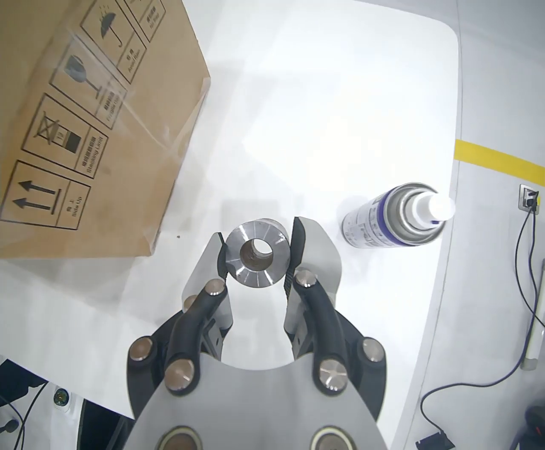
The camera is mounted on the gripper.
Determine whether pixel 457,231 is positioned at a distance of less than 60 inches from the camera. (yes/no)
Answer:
Yes
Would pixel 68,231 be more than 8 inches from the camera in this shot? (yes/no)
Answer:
No
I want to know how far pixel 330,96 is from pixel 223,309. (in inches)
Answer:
Approx. 10.8 inches
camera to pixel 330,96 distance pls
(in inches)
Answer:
Approx. 9.6 inches
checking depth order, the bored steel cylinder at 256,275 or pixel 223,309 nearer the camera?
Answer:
Pixel 223,309
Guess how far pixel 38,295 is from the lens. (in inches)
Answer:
Approx. 10.1 inches
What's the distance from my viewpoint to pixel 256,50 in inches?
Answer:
Approx. 10.2 inches
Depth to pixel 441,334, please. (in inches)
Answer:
Approx. 30.1 inches
